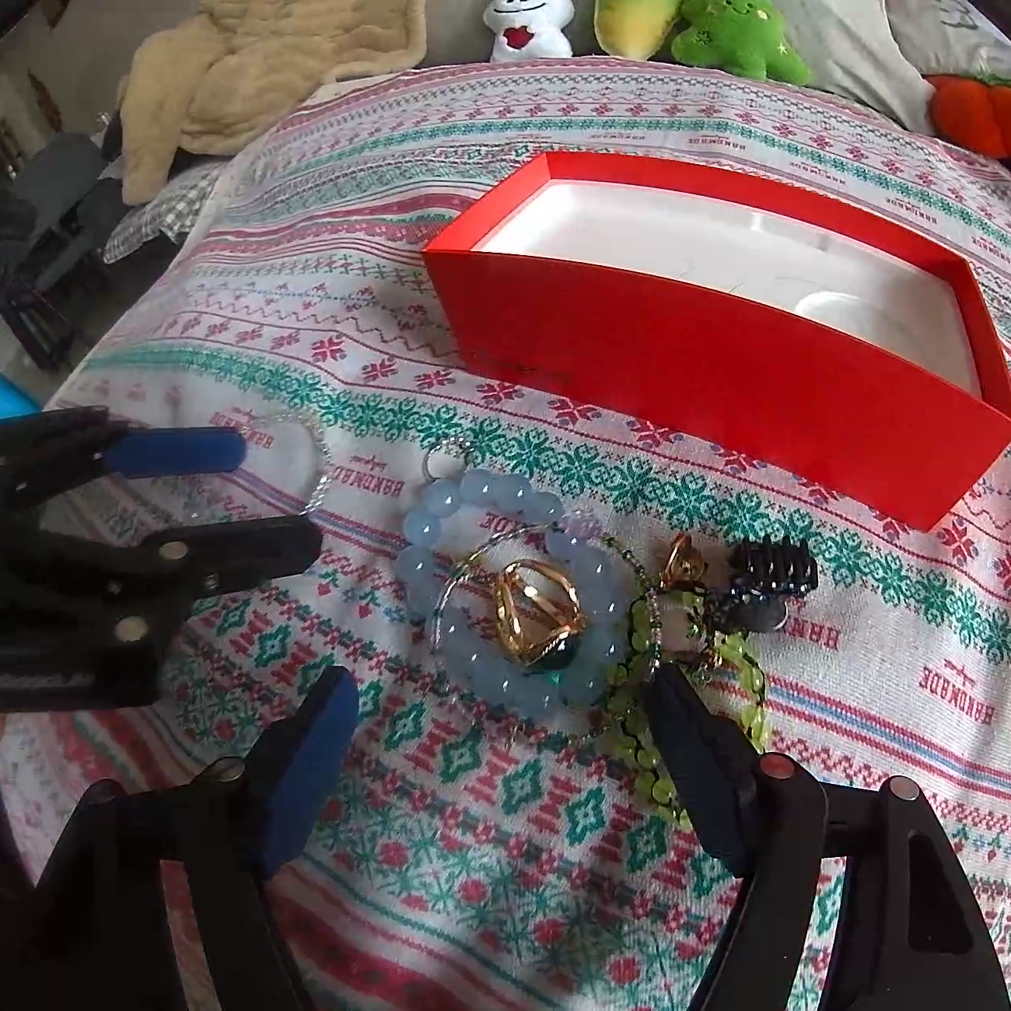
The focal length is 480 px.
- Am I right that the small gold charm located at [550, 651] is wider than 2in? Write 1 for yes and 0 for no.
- 0
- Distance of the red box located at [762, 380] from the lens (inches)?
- 4.1in
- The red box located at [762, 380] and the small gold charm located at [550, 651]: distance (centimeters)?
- 8.8cm
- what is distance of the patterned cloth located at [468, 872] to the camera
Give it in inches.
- 3.9in
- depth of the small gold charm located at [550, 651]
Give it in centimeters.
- 11.5cm
